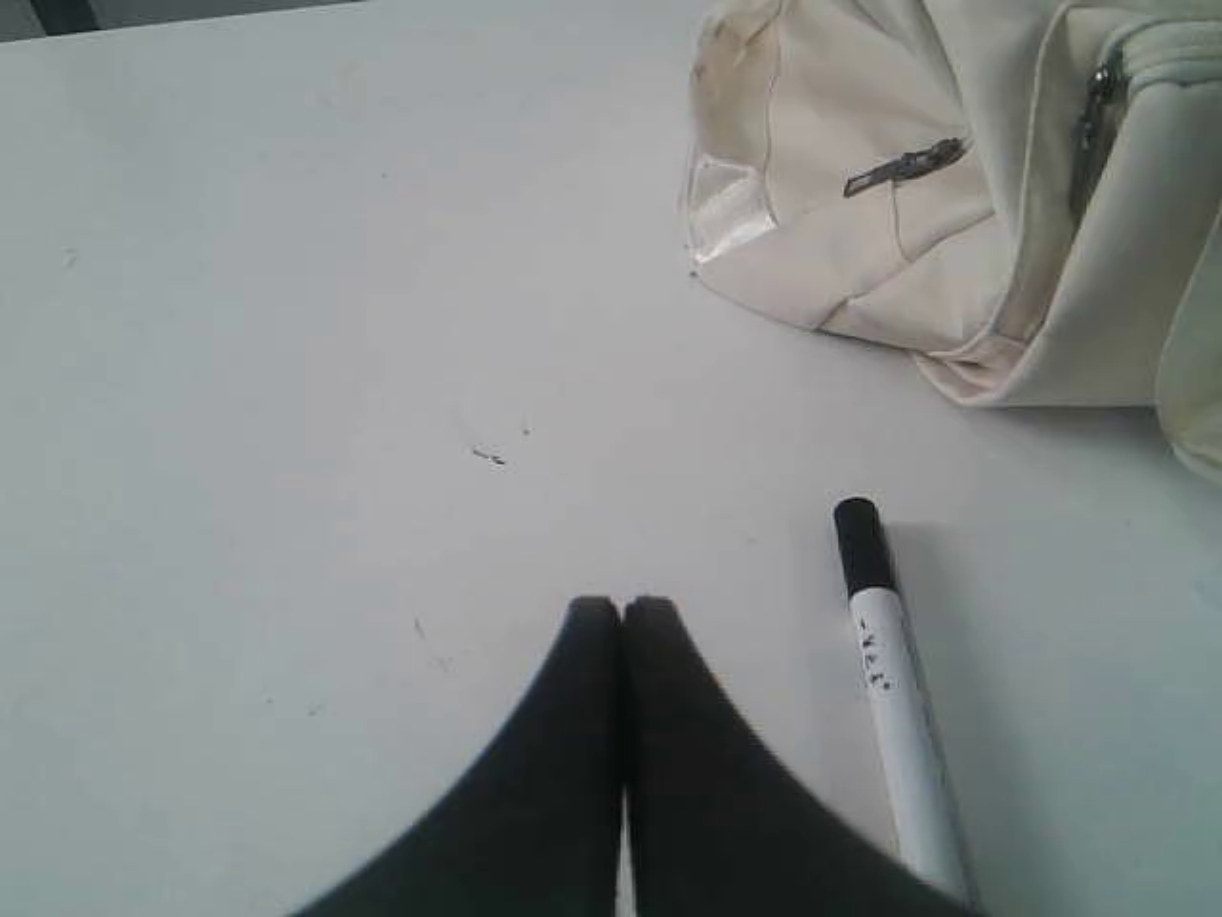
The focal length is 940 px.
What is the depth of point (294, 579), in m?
0.287
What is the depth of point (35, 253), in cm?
45.2
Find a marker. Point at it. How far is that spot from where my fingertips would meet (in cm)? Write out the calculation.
Where the fingertips would meet: at (619, 668), depth ~ 12.0 cm
Marker: at (896, 717), depth ~ 21.9 cm
Ahead = object depth - fingertip depth = 21.9 - 12.0 = 9.9 cm
Right of the fingertips ~ 6.5 cm
Down from the fingertips ~ 3.8 cm
Straight-line distance = sqrt(ahead**2 + right**2 + down**2) = sqrt(9.9**2 + 6.5**2 + 3.8**2) = 12.4 cm
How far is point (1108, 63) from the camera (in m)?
0.212
